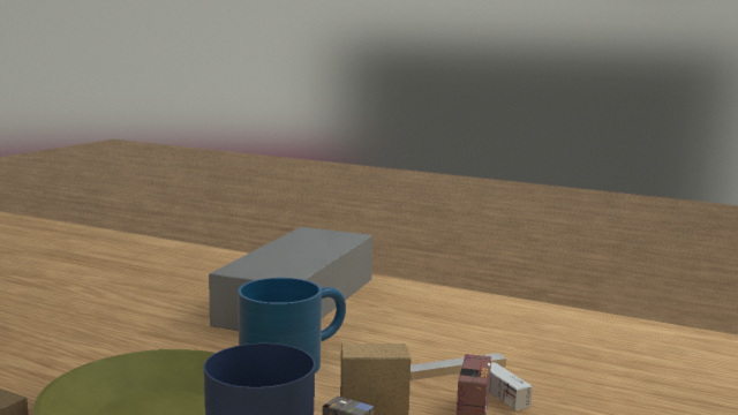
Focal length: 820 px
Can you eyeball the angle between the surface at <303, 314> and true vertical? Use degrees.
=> 0 deg
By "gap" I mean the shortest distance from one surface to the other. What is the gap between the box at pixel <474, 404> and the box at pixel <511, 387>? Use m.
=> 0.007 m
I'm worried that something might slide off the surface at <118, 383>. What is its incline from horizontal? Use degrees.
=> 30 deg
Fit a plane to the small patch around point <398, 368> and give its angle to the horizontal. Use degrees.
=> 90 deg
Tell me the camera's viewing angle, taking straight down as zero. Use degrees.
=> 77 deg
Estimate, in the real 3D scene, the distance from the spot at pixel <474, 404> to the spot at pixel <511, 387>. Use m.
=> 0.052 m
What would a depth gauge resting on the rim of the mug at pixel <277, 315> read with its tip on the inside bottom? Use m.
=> 0.070 m
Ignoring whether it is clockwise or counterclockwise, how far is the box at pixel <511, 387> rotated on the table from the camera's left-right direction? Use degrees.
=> 63 deg
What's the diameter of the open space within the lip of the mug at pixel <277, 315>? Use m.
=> 0.070 m
